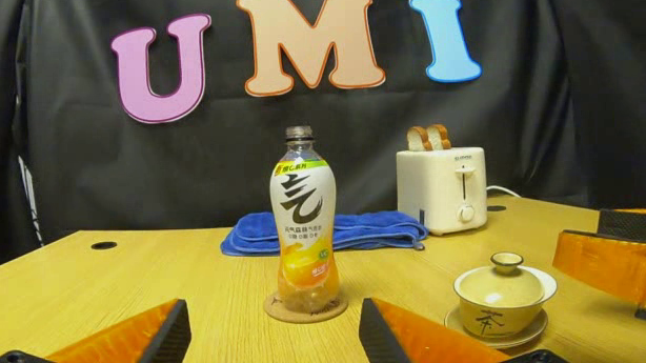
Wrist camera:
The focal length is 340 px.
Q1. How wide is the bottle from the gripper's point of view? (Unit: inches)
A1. 2.1 inches wide.

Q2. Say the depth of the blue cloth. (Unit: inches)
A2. I'd estimate 20.8 inches.

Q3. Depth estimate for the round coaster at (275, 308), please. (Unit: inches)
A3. The round coaster at (275, 308) sits about 12.7 inches away.

